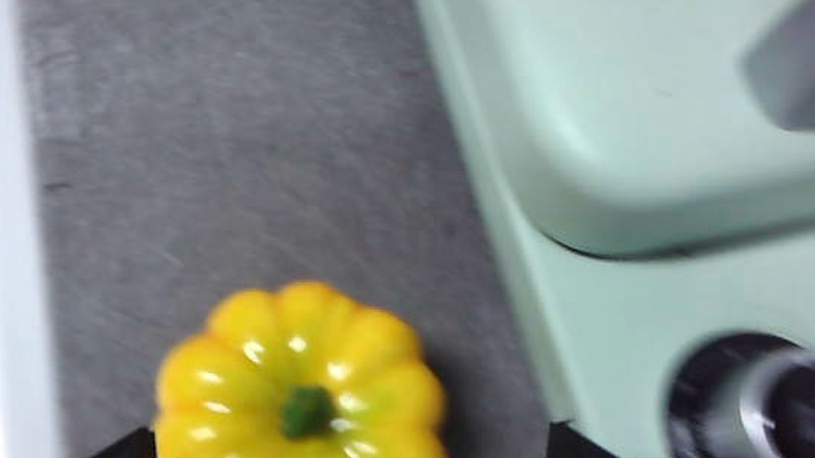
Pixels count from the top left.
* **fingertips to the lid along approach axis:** 6.4 cm
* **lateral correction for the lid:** right
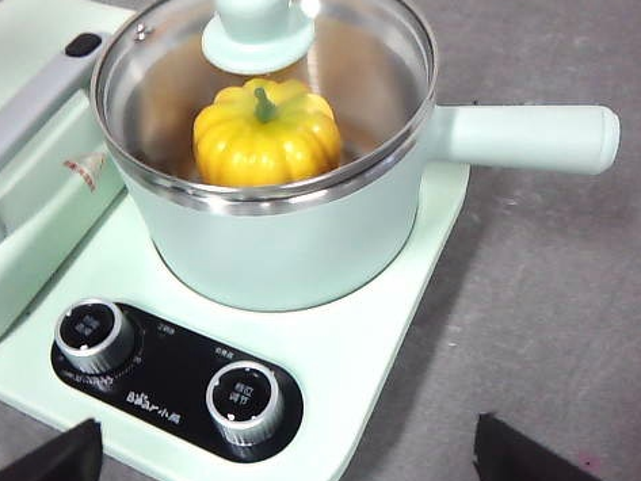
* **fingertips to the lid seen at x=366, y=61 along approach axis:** 21.9 cm
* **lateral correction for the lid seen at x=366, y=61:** right
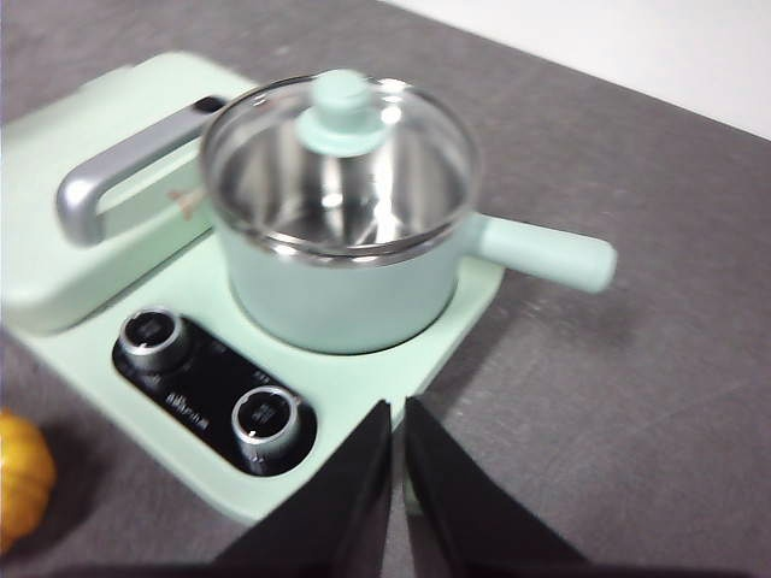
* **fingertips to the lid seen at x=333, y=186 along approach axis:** 24.2 cm
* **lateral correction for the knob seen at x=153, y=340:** left
